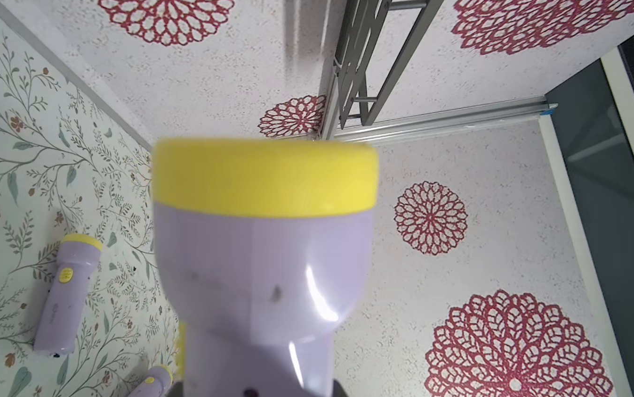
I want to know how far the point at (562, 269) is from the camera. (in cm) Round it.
approx. 81 cm
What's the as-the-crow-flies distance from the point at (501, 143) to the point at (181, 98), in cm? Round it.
approx. 75 cm
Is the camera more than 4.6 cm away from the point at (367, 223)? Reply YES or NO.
YES
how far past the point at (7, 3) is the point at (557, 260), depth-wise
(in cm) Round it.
approx. 52 cm
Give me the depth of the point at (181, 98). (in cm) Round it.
approx. 55 cm
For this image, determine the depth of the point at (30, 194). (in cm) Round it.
approx. 28 cm
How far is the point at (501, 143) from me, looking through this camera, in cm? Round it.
approx. 86 cm
